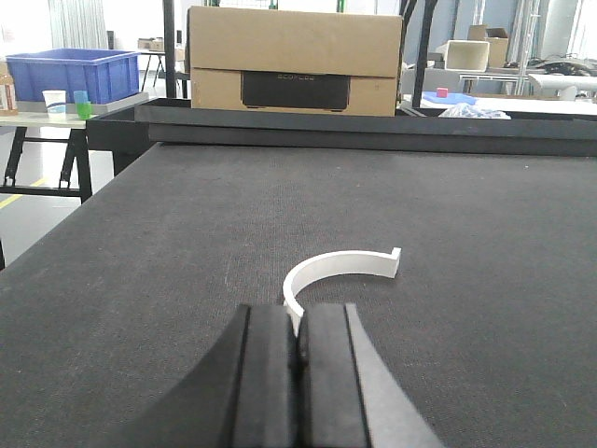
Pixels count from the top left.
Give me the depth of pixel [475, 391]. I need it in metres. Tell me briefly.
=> In camera coordinates, pixel [475, 391] has a depth of 0.326 metres.
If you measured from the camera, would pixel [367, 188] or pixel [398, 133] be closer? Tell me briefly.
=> Looking at pixel [367, 188] and pixel [398, 133], what sits nearer the lens is pixel [367, 188].
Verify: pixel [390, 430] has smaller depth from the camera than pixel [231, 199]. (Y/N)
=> Y
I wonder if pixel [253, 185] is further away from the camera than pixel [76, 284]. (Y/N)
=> Y
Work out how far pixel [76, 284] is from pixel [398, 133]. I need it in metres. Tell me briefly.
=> The actual distance between pixel [76, 284] and pixel [398, 133] is close to 0.868 metres.
